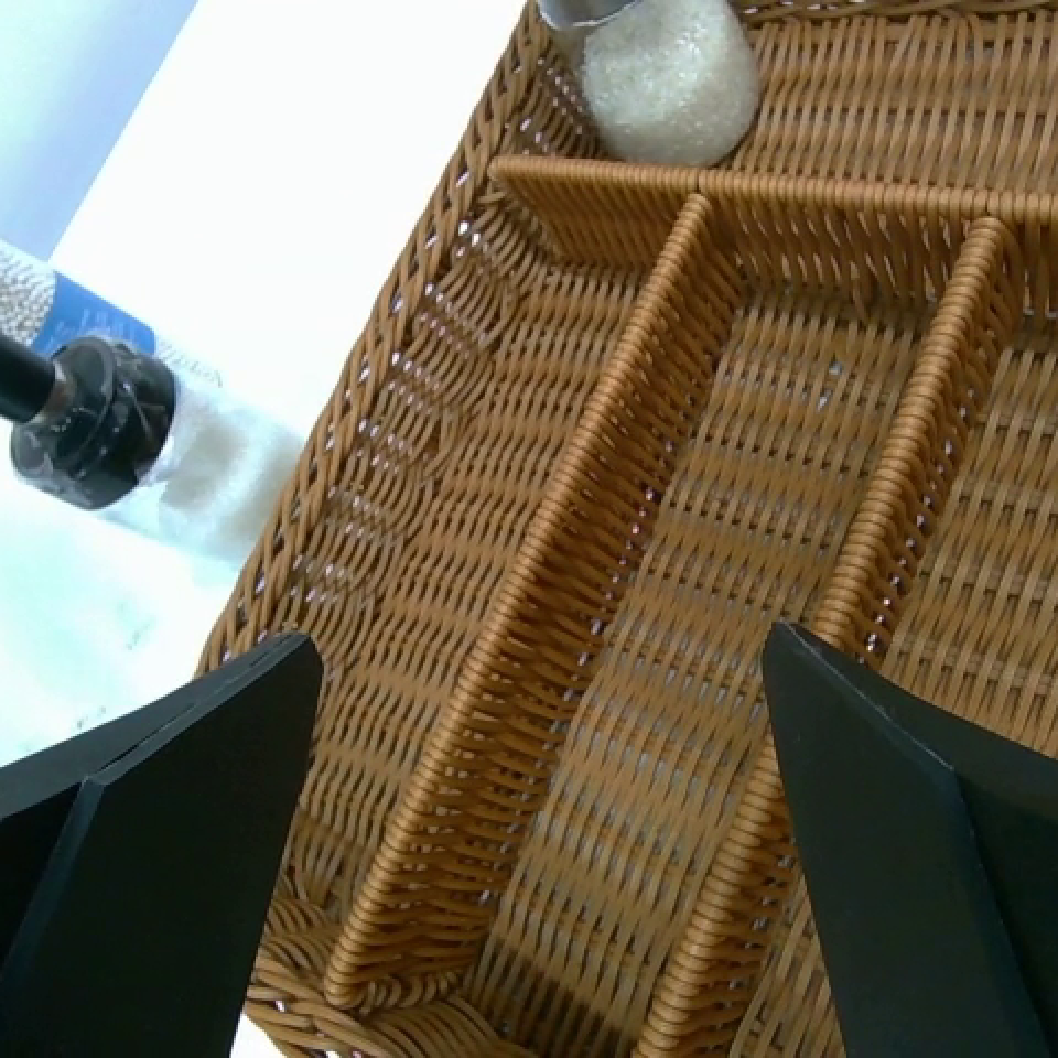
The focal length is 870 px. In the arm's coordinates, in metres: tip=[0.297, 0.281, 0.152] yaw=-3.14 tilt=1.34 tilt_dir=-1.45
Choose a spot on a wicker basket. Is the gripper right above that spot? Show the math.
Wicker basket: at (699, 452)
Where the gripper would land: (752, 761)
Offset right in the image ≈ -0.006 m
Offset up in the image ≈ 0.100 m
Image right, in the arm's axes = (cos(yaw), sin(yaw)) = (cos(-3.14), sin(-3.14)) = (-1.000, -0.002)
Image up, in the arm's axes = (-sin(yaw), cos(yaw)) = (0.002, -1.000)
Move = offset right × image right + offset up × image up = -0.006 × (-1.000, -0.002) + 0.100 × (0.002, -1.000) = (0.006, -0.100) m
New position = tip + move = (0.297, 0.281) + (0.006, -0.100) = (0.303, 0.181) m
Length of the move = √(0.006² + (-0.100)²) = 0.100 m
Lined up (within 0.02 m)? 0.100 ≥ 0.02, so no
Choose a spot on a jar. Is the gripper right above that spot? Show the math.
Jar: at (668, 71)
Where the gripper would land: (752, 761)
Offset right in the image ≈ 0.012 m (as if seen from straight overhead; perspective puts the point's pixel left of the landing spot)
Offset up in the image ≈ 0.215 m
Image right, in the arm's axes = (cos(yaw), sin(yaw)) = (cos(-3.14), sin(-3.14)) = (-1.000, -0.002)
Image up, in the arm's axes = (-sin(yaw), cos(yaw)) = (0.002, -1.000)
Move = offset right × image right + offset up × image up = 0.012 × (-1.000, -0.002) + 0.215 × (0.002, -1.000) = (-0.012, -0.215) m
New position = tip + move = (0.297, 0.281) + (-0.012, -0.215) = (0.285, 0.066) m
Length of the move = √((-0.012)² + (-0.215)²) = 0.215 m
Lined up (within 0.02 m)? 0.215 ≥ 0.02, so no
